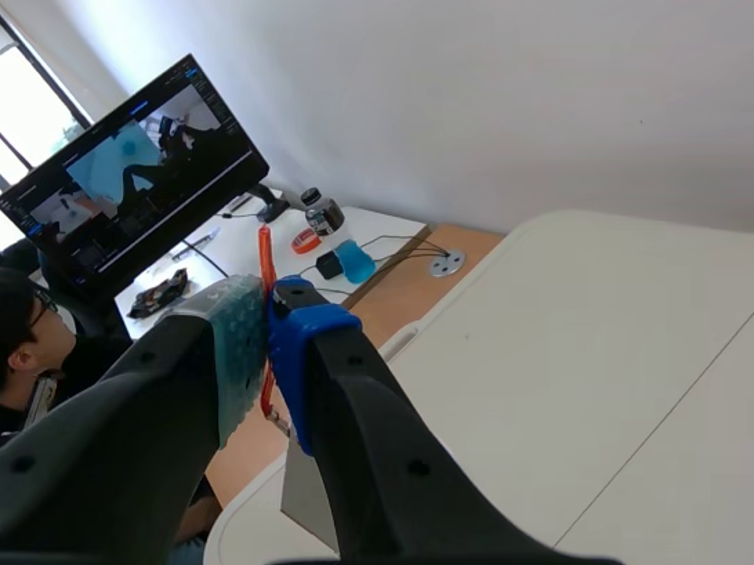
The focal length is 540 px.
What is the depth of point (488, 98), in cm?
81.4
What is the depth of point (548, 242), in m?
0.592
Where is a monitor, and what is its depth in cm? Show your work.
Position in the image: (111, 203)
Endpoints: (44, 255), (231, 112)
Size in the image = sqrt((231 - 44)^2 + (255 - 112)^2) = 235 px
Real size ≈ 61.4 cm
Depth = focal length * real size / size in the image = 540 * 61.4 / 235 = 141.1 cm
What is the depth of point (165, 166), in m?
1.436
